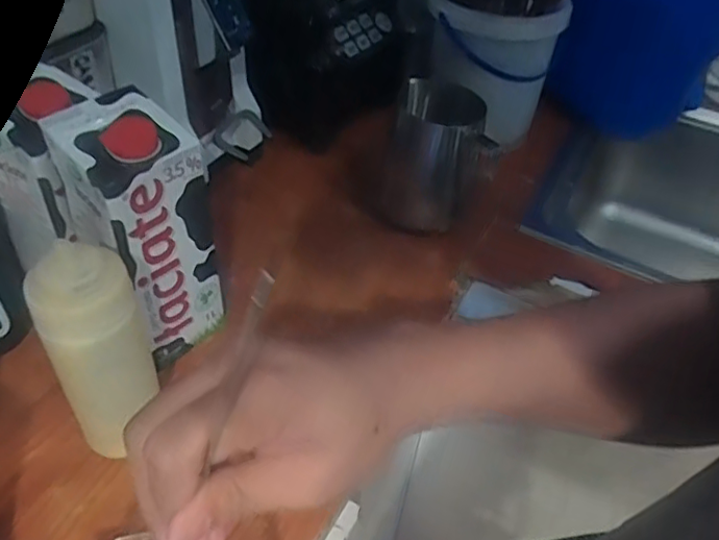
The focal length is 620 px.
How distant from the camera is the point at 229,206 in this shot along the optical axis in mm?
652

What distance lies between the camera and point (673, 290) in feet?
1.062

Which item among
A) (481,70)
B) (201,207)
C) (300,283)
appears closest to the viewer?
(201,207)

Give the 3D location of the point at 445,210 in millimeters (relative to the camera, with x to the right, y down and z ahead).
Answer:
(89, -62, 650)

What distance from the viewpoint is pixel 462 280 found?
60.6 centimetres

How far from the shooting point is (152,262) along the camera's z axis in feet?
1.459

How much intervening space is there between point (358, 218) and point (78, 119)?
12.17 inches

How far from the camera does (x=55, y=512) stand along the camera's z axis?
1.403ft

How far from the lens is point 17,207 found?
471 mm

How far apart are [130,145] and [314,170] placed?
33.1cm

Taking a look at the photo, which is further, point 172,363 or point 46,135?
point 172,363

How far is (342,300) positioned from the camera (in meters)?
0.609

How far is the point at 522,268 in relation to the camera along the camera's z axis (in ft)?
2.137

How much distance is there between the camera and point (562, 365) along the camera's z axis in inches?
11.97

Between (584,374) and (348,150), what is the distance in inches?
18.43

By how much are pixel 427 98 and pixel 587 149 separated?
35.8 centimetres

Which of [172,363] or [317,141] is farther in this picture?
[317,141]

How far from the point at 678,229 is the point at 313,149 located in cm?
58.6

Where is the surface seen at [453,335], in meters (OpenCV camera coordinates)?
(0.046, 0.032, 0.307)

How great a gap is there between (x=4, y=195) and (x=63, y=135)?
0.107 meters

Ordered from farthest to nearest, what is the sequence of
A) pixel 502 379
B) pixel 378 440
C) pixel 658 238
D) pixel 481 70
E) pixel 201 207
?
pixel 658 238, pixel 481 70, pixel 201 207, pixel 502 379, pixel 378 440

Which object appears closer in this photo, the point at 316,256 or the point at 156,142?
the point at 156,142

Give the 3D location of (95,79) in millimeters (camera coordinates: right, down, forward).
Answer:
(-237, -171, 561)
